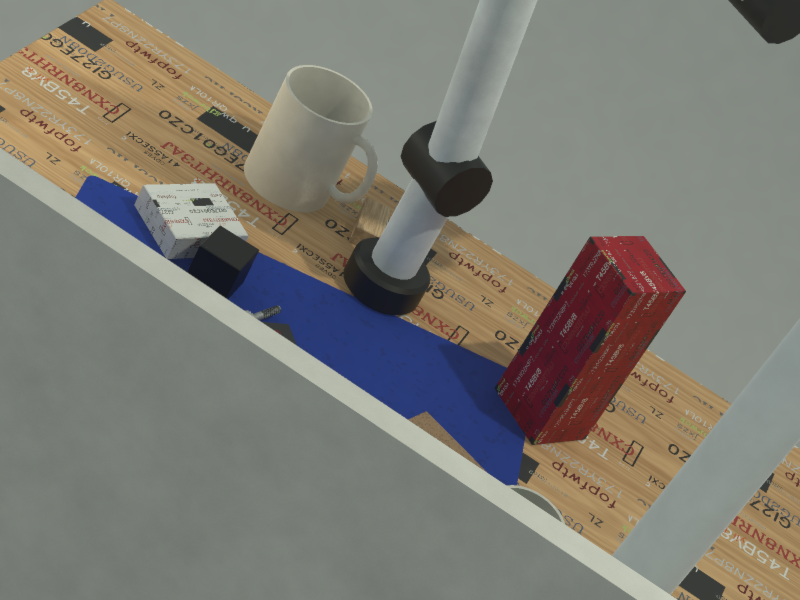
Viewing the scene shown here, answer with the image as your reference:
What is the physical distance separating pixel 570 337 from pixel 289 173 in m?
0.34

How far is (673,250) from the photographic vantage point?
382.6cm

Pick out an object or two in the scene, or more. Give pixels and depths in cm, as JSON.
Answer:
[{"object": "box", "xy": [185, 216], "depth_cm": 176.2}]

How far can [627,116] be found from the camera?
4.17 m

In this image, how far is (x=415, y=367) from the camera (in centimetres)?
178.4

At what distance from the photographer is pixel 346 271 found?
1.83 meters

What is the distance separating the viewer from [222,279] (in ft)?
5.64

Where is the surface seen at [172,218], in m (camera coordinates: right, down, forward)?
(-0.210, -0.075, 1.751)

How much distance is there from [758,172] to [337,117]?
2475 mm

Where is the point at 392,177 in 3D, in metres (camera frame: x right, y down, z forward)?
(-0.014, -0.232, 3.590)

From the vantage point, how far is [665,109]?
4270 mm

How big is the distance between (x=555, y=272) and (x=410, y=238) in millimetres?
1820

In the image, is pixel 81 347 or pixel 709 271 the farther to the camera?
pixel 709 271

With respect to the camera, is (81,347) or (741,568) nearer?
(81,347)

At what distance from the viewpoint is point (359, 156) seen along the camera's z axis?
3596 millimetres

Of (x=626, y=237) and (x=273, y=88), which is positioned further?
(x=273, y=88)

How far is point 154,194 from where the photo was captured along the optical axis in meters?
1.77

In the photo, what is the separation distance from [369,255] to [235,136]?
8.72 inches
